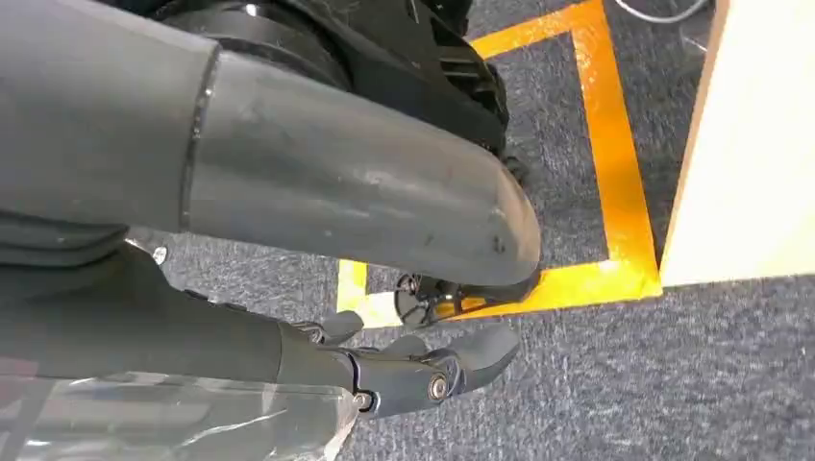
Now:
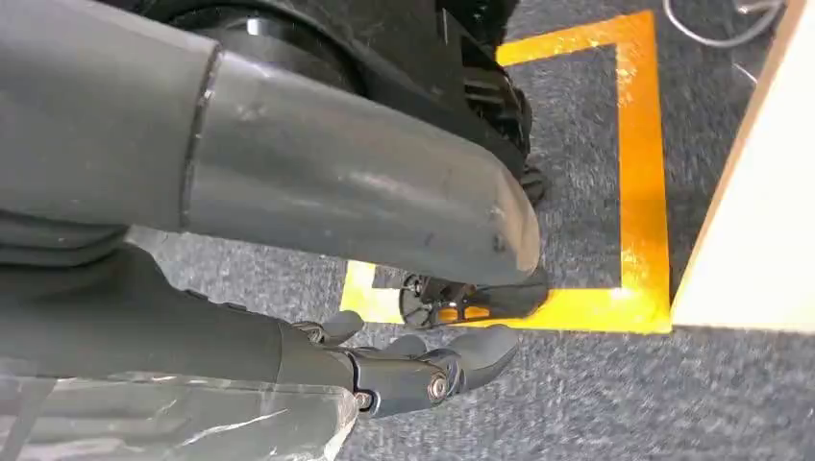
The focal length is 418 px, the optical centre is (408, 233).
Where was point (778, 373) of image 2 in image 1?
[768, 318]
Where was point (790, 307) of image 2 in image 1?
[769, 251]
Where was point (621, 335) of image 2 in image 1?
[616, 304]
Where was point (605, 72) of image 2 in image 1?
[564, 58]
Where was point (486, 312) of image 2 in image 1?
[483, 301]
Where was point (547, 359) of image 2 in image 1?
[548, 339]
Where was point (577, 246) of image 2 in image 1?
[561, 225]
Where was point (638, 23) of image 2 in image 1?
[589, 10]
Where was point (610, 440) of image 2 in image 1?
[620, 407]
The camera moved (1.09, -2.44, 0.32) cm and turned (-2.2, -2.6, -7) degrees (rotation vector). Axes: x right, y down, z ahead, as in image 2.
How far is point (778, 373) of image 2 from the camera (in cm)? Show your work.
Match in image 1: (768, 318)
Lens distortion: small
Corrected for the turn = (768, 318) rotated by (2.2, 2.6, 7) degrees = (786, 350)
Shift in y = 350 - 373 = -23 px
Pixels from centre = 350 - 233 = 117 px
Depth = (focal length · move down - pixels from centre · move ahead) / shift = (418 · (-2.44) - 117 · 0.32) / (-23) = (-1019.92 - 37.44) / (-23) = -1057.36 / (-23) = 46.0 cm
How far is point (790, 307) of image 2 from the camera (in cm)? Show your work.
Match in image 1: (769, 251)
Lens distortion: small
Corrected for the turn = (769, 251) rotated by (2.2, 2.6, 7) degrees = (798, 282)
Shift in y = 282 - 307 = -25 px
Pixels from centre = 282 - 233 = 49 px
Depth = (focal length · move down - pixels from centre · move ahead) / shift = (418 · (-2.44) - 49 · 0.32) / (-25) = (-1019.92 - 15.68) / (-25) = -1035.6 / (-25) = 41.4 cm
